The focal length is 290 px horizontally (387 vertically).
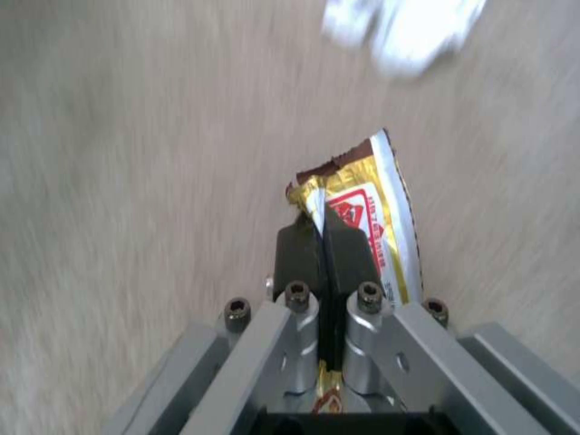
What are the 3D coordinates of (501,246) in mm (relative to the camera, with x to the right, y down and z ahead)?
(143, 15, 196)

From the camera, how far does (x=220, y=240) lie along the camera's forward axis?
0.664ft

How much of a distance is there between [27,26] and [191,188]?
0.144m

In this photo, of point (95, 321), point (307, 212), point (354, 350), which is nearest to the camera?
point (354, 350)

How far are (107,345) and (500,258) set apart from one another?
262mm

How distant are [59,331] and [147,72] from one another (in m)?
0.151

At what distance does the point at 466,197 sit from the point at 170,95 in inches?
8.90

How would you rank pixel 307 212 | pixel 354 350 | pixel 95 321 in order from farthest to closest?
pixel 95 321 → pixel 307 212 → pixel 354 350

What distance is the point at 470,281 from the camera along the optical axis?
0.193m

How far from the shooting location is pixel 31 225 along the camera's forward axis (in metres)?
0.204

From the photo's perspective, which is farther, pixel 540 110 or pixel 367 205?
pixel 540 110

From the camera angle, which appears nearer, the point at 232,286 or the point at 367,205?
the point at 367,205

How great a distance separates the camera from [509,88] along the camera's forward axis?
0.710 feet

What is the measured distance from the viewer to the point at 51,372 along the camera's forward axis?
18.4 centimetres

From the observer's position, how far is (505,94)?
21.6 centimetres

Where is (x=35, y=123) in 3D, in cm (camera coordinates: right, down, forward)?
(-18.1, -5.0, 20.9)

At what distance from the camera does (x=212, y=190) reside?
0.213m

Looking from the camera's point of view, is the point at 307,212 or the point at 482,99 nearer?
the point at 307,212

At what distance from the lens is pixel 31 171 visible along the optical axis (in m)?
0.209

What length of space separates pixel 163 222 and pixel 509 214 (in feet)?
0.784

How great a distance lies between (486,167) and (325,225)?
14.8cm

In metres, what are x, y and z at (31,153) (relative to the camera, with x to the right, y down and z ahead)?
(-0.184, -0.034, 0.210)

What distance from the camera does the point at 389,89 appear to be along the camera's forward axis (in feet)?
0.765
